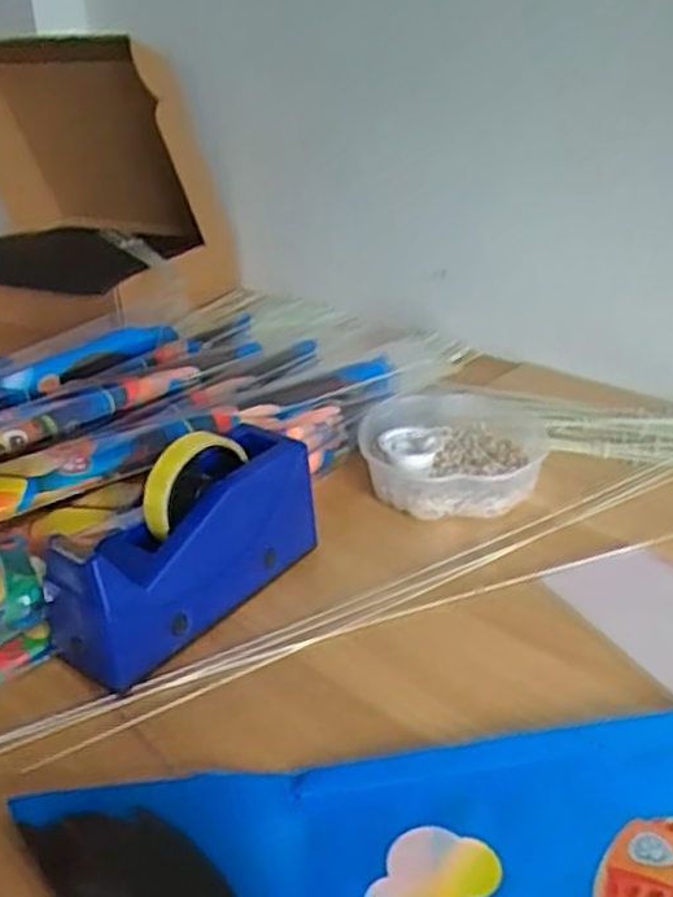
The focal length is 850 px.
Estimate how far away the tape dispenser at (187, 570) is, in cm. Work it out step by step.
Edge pixels: (51, 642), (310, 477)
Actual span: about 21.0 cm
Apparent span = sqrt((310 - 51)^2 + (642 - 477)^2) = 307 px
Depth = focal length * actual span / apparent span = 850 * 21.0 / 307 = 58.1 cm
